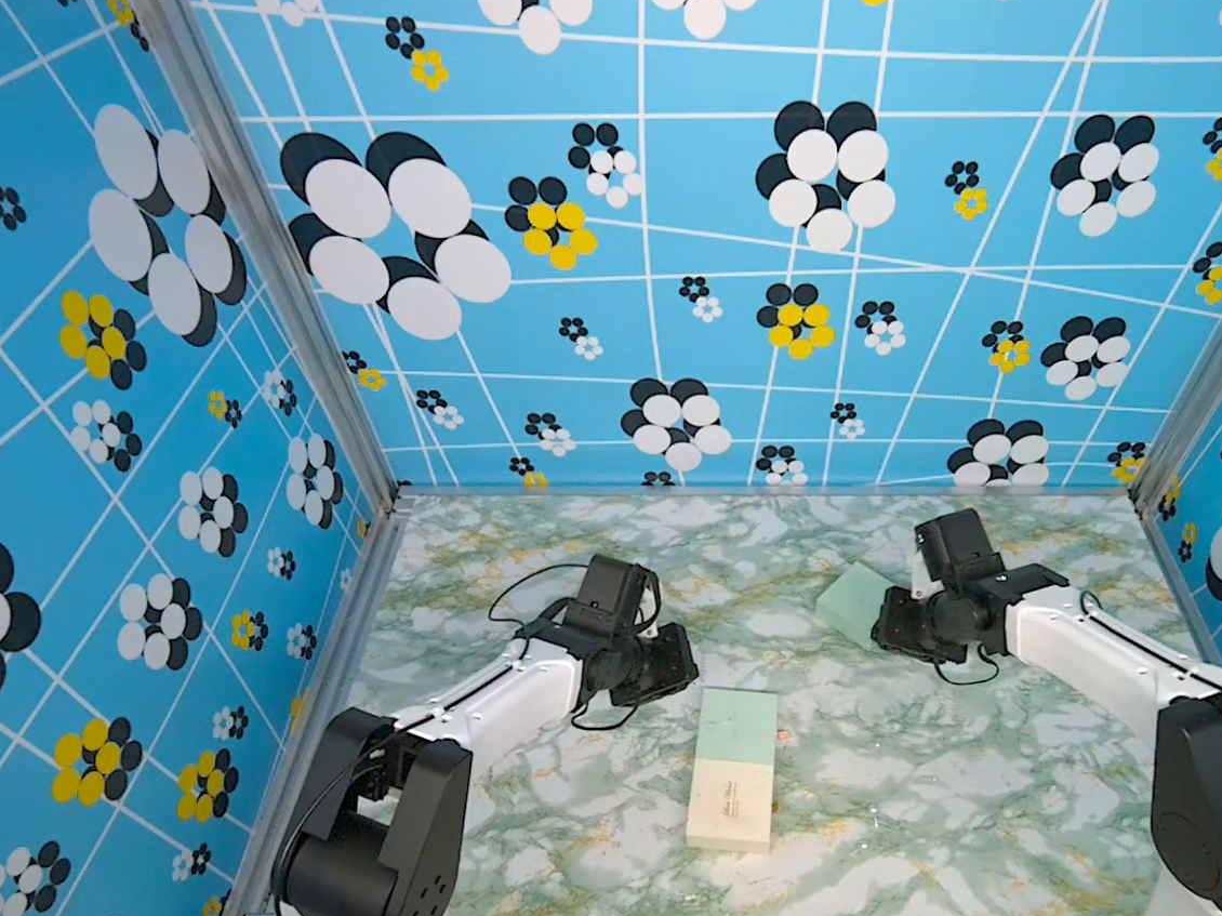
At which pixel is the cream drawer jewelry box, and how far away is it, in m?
(730, 807), 0.881 m
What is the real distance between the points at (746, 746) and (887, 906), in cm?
22.6
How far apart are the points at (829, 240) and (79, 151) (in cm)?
74.9
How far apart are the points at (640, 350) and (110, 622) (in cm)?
66.8
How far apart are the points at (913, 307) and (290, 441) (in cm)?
82.1
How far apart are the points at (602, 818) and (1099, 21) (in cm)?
98.0
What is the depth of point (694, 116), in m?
0.863
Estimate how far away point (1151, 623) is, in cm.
107.4
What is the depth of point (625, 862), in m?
0.876
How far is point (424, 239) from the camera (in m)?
0.958
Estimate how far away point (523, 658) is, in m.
0.635
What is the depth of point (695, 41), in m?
0.812
